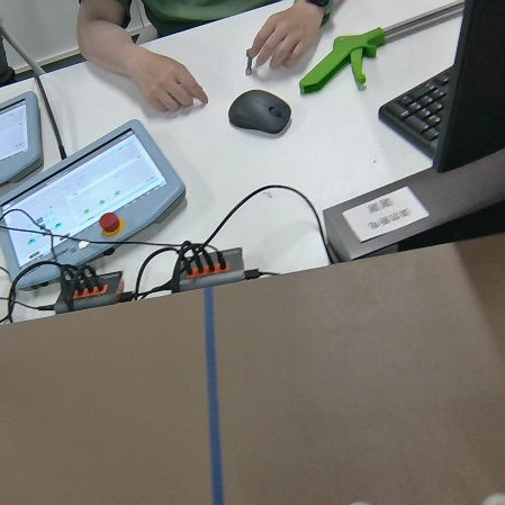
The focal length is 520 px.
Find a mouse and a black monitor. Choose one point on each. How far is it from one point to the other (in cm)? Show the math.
Mouse: at (258, 109), depth ≈ 80.7 cm
Black monitor: at (492, 107), depth ≈ 46.0 cm
Offset across the image ≈ 18.7 cm
Depth offset = 80.7 - 46.0 = 34.7 cm
Total distance = √(offset across the image² + depth offset²) = √(18.7² + 34.7²) = 39.4 cm
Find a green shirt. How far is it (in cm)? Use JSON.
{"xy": [164, 17], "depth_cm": 114.1}
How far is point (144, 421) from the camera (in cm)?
50.8
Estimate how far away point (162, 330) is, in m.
0.558
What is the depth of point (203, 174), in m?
0.808
